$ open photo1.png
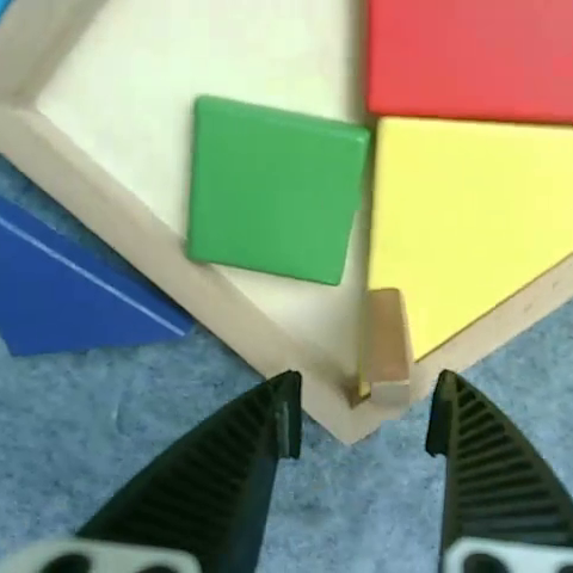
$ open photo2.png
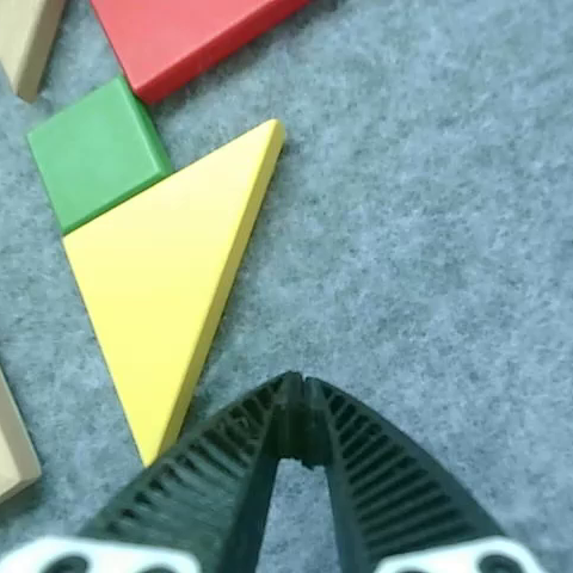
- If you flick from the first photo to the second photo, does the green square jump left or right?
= left
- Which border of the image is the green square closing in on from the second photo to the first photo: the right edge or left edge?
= right edge
